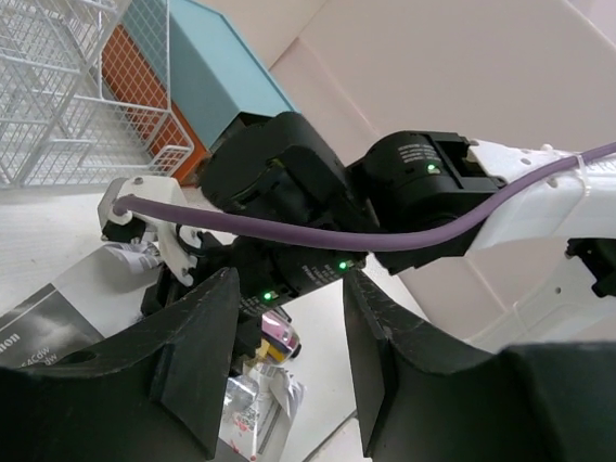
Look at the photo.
Question: closest to cam between the spot at pixel column 313, row 180 and the spot at pixel column 403, row 283?
a. the spot at pixel column 403, row 283
b. the spot at pixel column 313, row 180
Answer: b

Question: Is the spot at pixel column 358, row 133 or the spot at pixel column 480, row 14 the nearer one?
a. the spot at pixel column 480, row 14
b. the spot at pixel column 358, row 133
Answer: a

Question: If I'm looking through this camera, how far away is the spot at pixel column 238, row 364?
a. 49.9 centimetres
b. 32.4 centimetres
c. 76.8 centimetres
Answer: b

Question: Could you work out the distance between the spot at pixel column 238, row 364 and the spot at pixel column 403, row 283?
a. 41.3 centimetres
b. 99.2 centimetres
c. 64.0 centimetres
Answer: c

